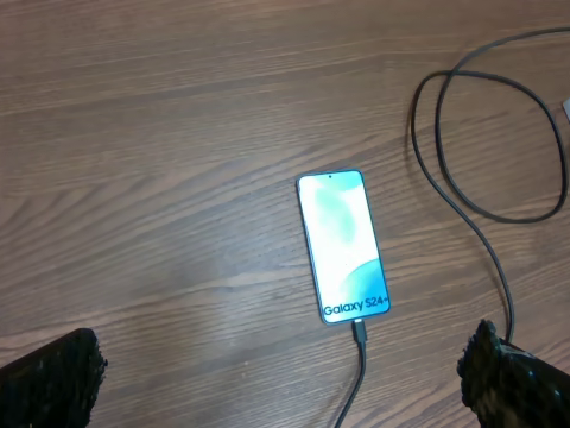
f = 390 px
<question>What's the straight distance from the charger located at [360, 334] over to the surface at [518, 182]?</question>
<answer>~28cm</answer>
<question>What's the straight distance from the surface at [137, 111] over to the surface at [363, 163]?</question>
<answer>~25cm</answer>
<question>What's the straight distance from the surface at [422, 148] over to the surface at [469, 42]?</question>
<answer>~18cm</answer>
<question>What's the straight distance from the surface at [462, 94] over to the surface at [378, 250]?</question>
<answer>~24cm</answer>
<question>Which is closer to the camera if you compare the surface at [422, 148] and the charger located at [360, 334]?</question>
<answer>the charger located at [360, 334]</answer>
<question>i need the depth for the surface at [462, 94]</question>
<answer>~49cm</answer>
